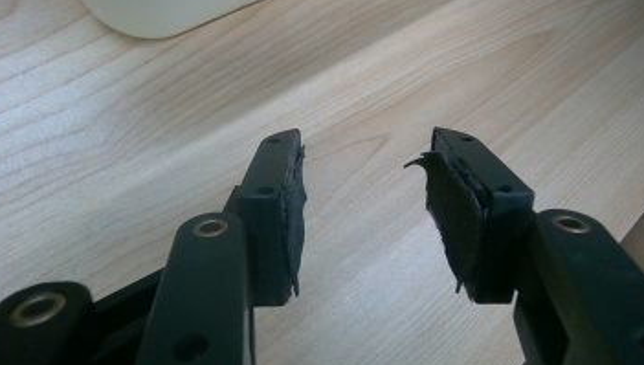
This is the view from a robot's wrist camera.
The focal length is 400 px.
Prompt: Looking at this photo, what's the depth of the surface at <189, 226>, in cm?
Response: ~7.5 centimeters

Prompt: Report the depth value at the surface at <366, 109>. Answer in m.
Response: ~0.192 meters

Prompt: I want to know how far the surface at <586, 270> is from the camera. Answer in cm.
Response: ~6.2 centimeters

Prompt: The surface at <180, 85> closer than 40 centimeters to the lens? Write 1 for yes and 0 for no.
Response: 1

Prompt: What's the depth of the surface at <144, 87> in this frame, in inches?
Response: ~6.5 inches

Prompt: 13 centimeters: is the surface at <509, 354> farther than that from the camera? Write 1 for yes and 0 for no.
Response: 1

